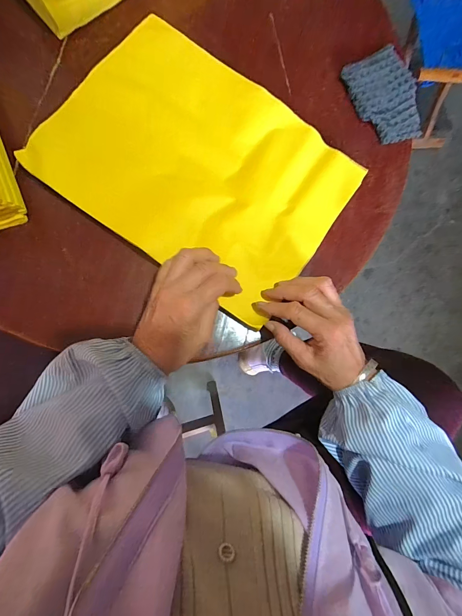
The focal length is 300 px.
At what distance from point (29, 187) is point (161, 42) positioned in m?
0.25

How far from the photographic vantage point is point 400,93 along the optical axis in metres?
0.45

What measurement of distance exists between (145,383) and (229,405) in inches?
24.70

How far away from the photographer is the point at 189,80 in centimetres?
38.5

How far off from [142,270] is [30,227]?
14.3 centimetres

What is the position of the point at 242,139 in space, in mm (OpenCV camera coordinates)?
(14, -222, 393)

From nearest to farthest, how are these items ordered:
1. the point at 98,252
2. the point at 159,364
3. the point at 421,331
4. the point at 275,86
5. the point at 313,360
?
1. the point at 159,364
2. the point at 313,360
3. the point at 98,252
4. the point at 275,86
5. the point at 421,331

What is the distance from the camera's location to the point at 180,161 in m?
0.39

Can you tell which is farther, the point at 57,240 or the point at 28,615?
the point at 57,240

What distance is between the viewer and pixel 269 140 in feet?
1.30

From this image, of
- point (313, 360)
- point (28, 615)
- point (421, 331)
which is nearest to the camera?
point (28, 615)

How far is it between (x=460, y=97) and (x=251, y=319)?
1289 mm

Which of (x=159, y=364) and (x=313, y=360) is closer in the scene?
(x=159, y=364)

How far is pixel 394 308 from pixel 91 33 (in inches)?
39.55

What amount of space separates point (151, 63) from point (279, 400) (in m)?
0.79

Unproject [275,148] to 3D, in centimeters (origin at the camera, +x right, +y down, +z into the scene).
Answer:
(5.9, -21.0, 39.6)

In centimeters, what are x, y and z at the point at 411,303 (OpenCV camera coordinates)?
(60.3, -1.5, 100.1)

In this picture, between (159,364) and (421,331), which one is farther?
(421,331)

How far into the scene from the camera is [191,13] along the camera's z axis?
16.81 inches

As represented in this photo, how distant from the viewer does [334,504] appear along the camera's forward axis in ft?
0.72

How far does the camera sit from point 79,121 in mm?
365

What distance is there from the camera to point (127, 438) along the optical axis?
29.7 centimetres

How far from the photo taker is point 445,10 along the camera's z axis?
0.74 metres
